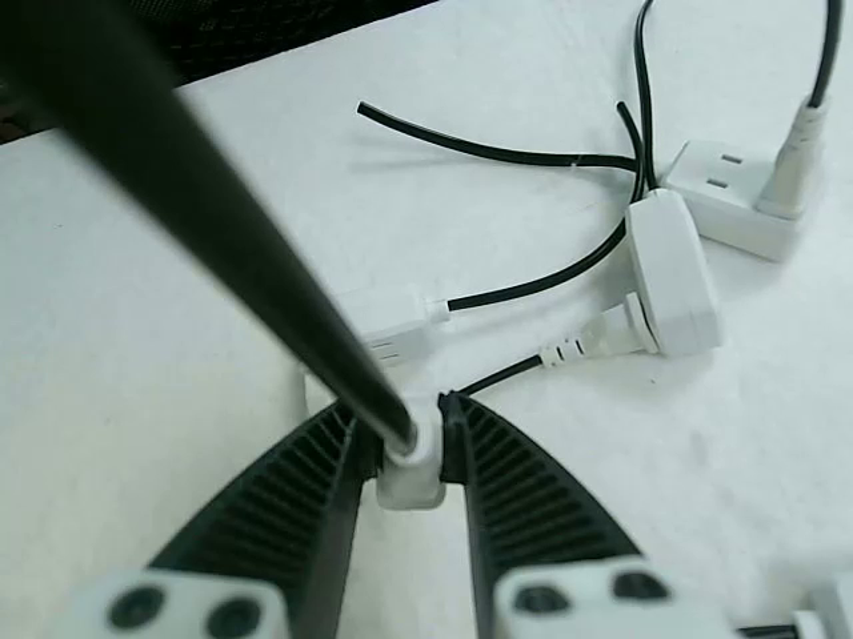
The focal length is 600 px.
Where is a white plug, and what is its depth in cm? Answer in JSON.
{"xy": [751, 203], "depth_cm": 20.5}
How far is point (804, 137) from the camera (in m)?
0.179
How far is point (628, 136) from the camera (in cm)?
25.7
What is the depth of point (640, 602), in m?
0.073
